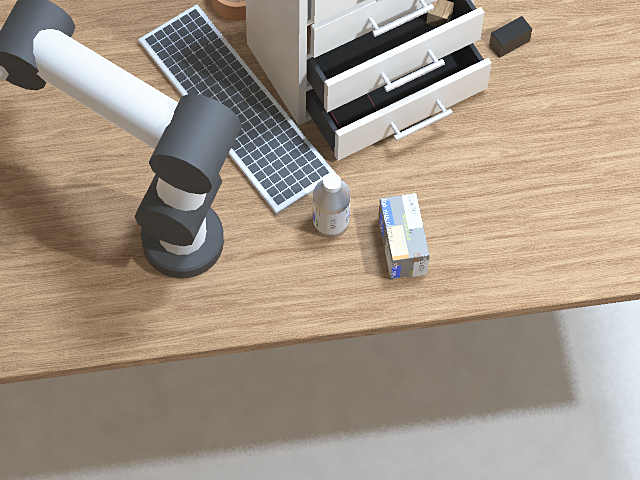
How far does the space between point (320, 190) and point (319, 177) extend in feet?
0.45

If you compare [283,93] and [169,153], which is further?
[283,93]

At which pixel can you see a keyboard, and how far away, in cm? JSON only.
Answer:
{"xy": [235, 85], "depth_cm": 383.4}

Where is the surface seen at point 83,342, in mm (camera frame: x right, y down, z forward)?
(-402, 174, 3629)

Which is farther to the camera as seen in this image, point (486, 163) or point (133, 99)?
point (486, 163)

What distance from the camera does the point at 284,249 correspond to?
371.1cm

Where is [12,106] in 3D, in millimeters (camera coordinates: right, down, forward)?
(-551, -239, 3829)

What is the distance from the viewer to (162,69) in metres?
3.85

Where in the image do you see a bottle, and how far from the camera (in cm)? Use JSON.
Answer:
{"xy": [331, 207], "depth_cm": 362.1}

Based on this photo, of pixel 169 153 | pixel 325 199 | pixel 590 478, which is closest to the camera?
pixel 169 153

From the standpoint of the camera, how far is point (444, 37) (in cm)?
368.0

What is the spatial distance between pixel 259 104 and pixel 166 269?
1.205 feet

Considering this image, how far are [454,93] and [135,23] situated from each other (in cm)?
60.4

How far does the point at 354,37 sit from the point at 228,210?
384 millimetres

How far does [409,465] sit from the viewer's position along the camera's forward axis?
4.46m

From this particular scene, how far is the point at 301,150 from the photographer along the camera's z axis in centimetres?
377.8

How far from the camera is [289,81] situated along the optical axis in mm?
3736

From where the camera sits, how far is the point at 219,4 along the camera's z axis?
3885 mm

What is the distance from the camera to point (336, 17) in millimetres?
3541
